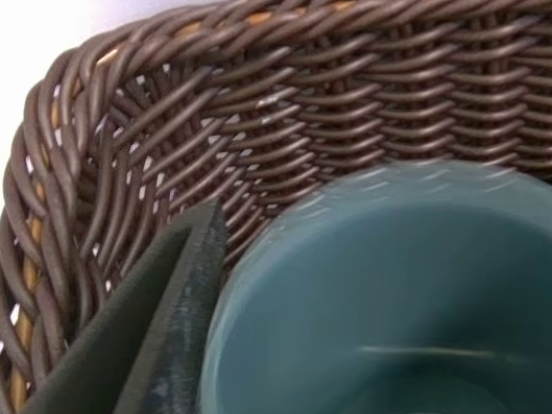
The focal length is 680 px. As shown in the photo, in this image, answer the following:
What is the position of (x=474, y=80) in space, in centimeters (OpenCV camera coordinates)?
(5.4, -3.4, 17.9)

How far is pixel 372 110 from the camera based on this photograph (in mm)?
187

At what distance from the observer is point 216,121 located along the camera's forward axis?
18.5cm

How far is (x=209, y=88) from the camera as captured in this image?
179mm

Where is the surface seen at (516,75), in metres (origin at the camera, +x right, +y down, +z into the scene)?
(0.065, -0.036, 0.177)

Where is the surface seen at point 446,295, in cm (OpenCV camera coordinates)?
(3.6, 1.9, 13.7)

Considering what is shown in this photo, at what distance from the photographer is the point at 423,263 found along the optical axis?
131mm

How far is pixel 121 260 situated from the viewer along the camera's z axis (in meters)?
0.17

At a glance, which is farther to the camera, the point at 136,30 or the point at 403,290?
the point at 136,30

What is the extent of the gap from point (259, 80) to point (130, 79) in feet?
0.10

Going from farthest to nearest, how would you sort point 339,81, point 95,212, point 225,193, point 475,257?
point 225,193 → point 339,81 → point 95,212 → point 475,257

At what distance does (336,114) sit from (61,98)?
0.228 ft

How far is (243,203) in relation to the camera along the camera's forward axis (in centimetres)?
20.8

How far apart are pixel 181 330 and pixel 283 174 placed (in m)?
0.11

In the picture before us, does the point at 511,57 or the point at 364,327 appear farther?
the point at 511,57

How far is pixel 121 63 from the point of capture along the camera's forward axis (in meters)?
0.17

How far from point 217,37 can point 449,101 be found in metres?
0.07

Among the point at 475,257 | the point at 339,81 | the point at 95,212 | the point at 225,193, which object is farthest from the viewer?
the point at 225,193

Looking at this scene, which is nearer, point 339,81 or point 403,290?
point 403,290

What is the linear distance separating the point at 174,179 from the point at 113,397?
9.9cm

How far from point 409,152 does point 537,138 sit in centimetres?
3.8

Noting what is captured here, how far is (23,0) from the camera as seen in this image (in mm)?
178

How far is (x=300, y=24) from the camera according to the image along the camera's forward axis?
0.550 ft
